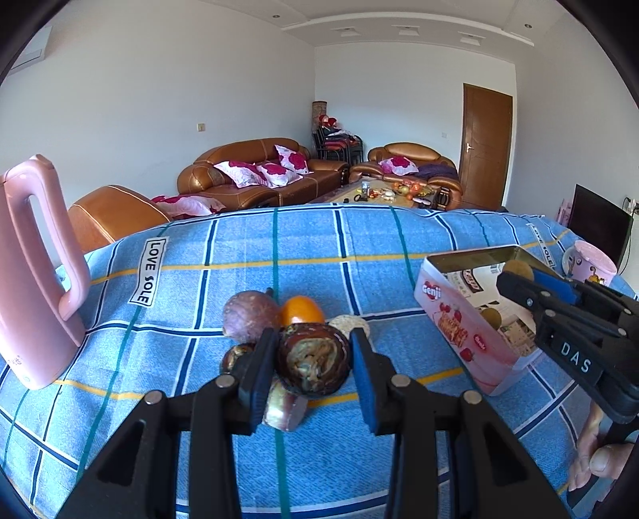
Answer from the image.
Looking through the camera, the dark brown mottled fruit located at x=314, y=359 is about 4 inches away.
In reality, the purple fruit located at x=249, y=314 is 2 inches wide.
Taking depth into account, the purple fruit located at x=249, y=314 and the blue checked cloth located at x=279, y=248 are 5 inches apart.
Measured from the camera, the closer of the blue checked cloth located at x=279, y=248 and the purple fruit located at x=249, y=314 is the purple fruit.
